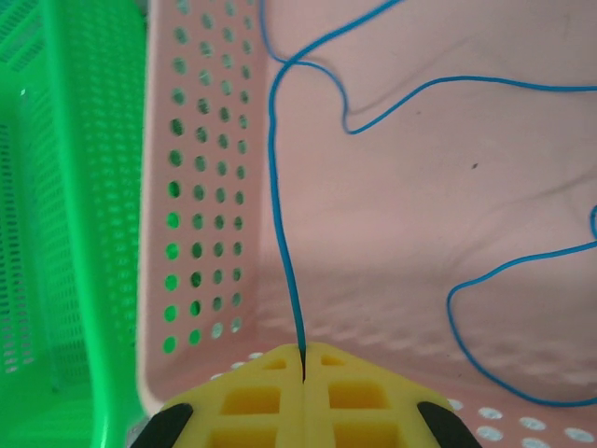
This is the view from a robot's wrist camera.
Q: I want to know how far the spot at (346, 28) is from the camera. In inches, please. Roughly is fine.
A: About 8 inches
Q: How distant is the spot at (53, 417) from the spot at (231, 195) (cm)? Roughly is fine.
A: About 23 centimeters
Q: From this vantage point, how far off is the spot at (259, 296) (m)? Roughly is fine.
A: About 0.23 meters
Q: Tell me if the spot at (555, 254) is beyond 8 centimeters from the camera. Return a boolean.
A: True
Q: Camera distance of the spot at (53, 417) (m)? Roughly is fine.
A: About 0.28 meters
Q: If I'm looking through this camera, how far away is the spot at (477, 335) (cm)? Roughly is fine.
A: About 17 centimeters
